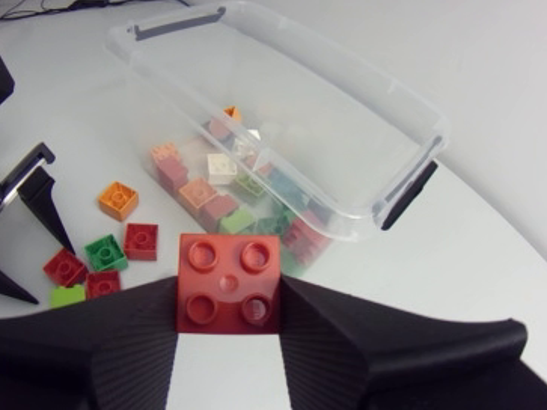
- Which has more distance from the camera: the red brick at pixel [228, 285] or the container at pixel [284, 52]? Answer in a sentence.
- When the container at pixel [284, 52] and the red brick at pixel [228, 285] are compared by camera distance, the farther is the container.
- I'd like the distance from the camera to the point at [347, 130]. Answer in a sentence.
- The camera sees the point at [347, 130] at a depth of 0.347m.
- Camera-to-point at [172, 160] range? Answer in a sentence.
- The distance between the camera and the point at [172, 160] comes out to 0.320m.
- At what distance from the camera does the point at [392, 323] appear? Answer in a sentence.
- The camera is separated from the point at [392, 323] by 0.058m.
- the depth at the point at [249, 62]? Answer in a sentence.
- The estimated depth of the point at [249, 62] from the camera is 0.389m.
